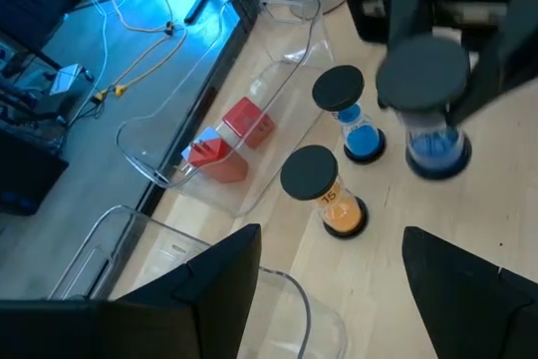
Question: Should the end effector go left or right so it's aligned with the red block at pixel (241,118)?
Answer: Left

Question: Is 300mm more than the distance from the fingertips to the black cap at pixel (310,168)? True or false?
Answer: True

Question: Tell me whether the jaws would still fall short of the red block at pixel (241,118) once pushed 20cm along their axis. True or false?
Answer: True

